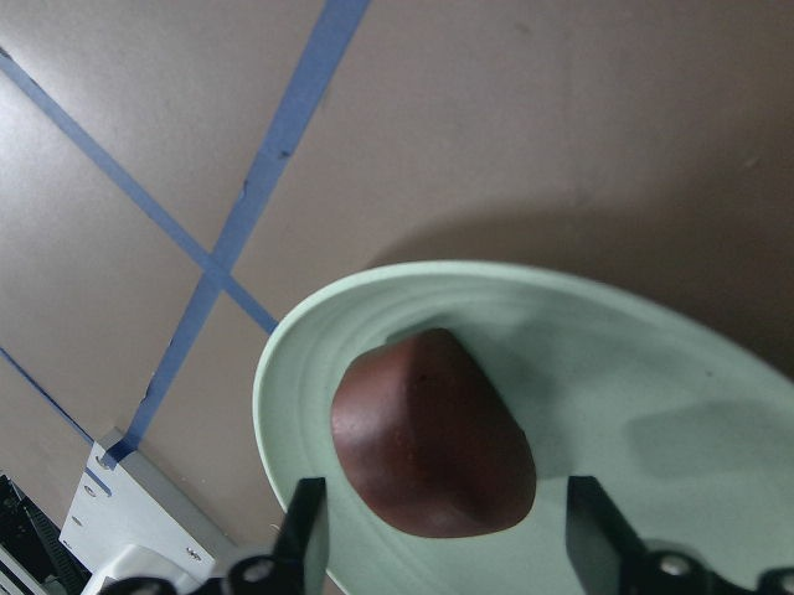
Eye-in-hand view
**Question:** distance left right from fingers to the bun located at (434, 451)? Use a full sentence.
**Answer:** The horizontal offset in the image from the tool tip to the bun located at (434, 451) is 0.004 m left.

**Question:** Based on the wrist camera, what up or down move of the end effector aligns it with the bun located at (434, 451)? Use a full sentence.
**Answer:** The vertical component of the bun located at (434, 451)'s offset from the gripper axis, in the wrist image, is 0.020 m up.

